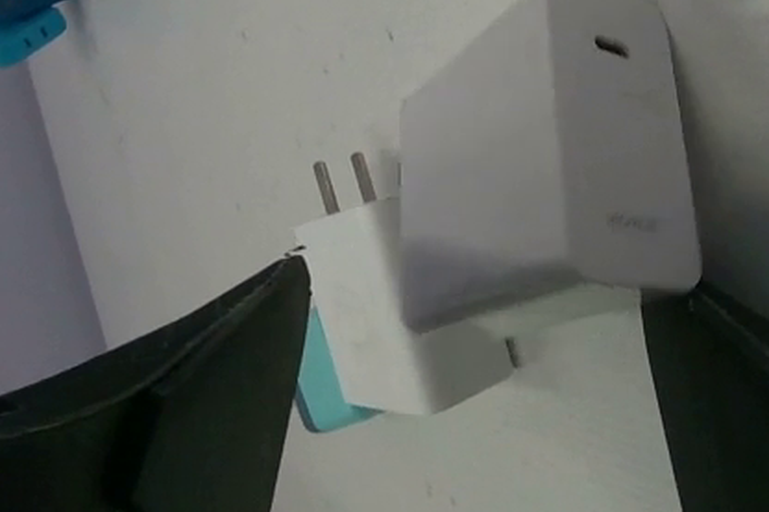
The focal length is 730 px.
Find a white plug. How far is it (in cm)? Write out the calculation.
Location: (394, 370)
Edges: (314, 222), (449, 405)
Size in pixels = √((449 - 314)² + (405 - 222)²) = 227 px
Real size ≈ 6.2 cm
Depth = focal length · real size / size in pixels = 730 · 6.2 / 227 = 19.9 cm
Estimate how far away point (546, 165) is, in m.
0.110
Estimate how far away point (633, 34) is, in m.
0.125
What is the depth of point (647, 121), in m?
0.120
